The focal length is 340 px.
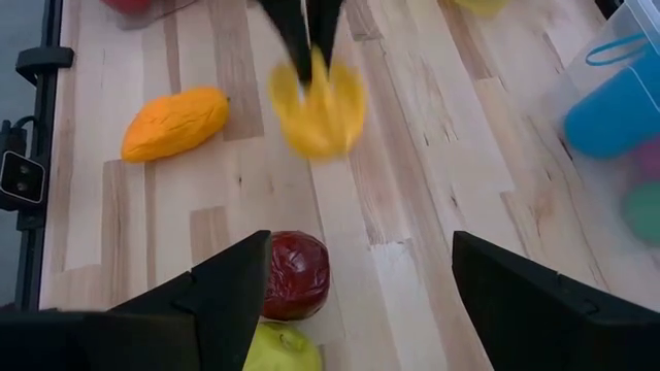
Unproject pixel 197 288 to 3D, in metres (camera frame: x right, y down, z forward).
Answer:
(-0.027, 0.020, 0.067)

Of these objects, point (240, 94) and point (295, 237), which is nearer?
point (295, 237)

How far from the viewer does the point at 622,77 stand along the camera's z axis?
1.029 feet

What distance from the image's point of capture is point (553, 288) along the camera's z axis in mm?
66

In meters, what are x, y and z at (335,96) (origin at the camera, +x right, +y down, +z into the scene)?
(0.003, -0.064, 0.236)

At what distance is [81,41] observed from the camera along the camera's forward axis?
41.5cm

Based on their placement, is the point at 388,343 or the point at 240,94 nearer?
the point at 388,343

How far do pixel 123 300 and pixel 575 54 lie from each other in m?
0.61

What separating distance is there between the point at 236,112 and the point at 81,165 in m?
0.17

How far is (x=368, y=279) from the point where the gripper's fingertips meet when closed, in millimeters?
236

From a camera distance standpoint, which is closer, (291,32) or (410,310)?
(291,32)

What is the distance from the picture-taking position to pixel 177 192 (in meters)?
0.35

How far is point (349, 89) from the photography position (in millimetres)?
244

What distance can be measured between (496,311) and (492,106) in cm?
38.6

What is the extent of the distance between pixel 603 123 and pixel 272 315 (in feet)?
1.24

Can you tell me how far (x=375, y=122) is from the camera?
1.292 feet

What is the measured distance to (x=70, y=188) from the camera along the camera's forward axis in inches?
13.81

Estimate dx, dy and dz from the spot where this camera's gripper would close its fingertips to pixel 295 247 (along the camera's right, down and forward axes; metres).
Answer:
(-0.039, 0.031, 0.165)

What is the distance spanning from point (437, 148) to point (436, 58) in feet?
0.43

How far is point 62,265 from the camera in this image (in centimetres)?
32.4

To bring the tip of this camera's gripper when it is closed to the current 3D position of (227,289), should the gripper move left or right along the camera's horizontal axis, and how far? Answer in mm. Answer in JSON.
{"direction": "left", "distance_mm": 33}

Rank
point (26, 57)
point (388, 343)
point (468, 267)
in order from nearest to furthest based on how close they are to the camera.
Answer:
1. point (468, 267)
2. point (388, 343)
3. point (26, 57)

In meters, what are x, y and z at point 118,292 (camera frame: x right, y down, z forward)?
(-0.204, 0.100, 0.318)

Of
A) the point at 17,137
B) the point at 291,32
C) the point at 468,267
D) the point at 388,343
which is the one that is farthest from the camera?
the point at 17,137

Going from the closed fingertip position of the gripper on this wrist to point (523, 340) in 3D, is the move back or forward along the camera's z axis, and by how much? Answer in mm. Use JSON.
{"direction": "back", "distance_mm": 37}

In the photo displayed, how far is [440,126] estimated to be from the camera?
39.6 centimetres

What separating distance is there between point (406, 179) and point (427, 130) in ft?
0.23
